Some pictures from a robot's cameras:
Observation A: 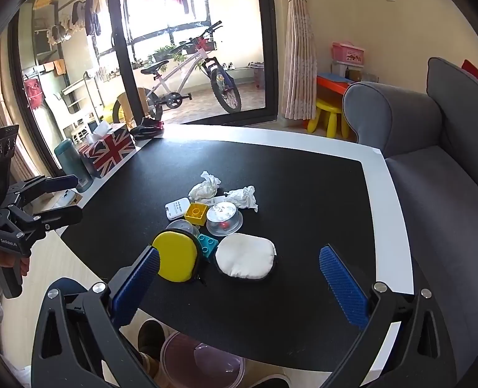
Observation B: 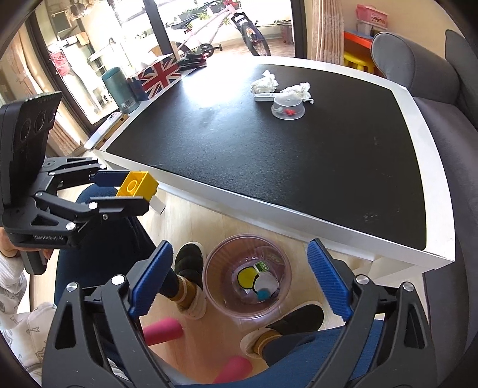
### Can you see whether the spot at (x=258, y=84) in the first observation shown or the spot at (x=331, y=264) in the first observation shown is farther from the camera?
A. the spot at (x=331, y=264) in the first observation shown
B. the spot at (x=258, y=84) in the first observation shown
B. the spot at (x=258, y=84) in the first observation shown

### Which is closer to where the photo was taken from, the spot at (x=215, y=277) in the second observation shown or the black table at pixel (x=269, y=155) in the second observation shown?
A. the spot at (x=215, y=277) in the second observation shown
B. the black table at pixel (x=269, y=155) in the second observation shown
B. the black table at pixel (x=269, y=155) in the second observation shown

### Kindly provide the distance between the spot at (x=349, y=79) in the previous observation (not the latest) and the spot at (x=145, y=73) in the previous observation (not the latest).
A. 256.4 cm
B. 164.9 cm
B. 164.9 cm

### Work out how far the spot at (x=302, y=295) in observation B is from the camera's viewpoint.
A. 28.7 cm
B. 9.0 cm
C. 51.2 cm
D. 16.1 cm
C. 51.2 cm

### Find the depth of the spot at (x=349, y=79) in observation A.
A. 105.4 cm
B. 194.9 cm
A. 105.4 cm

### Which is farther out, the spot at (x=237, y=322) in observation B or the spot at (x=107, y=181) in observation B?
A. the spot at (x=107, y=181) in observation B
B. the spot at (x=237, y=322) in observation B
B. the spot at (x=237, y=322) in observation B

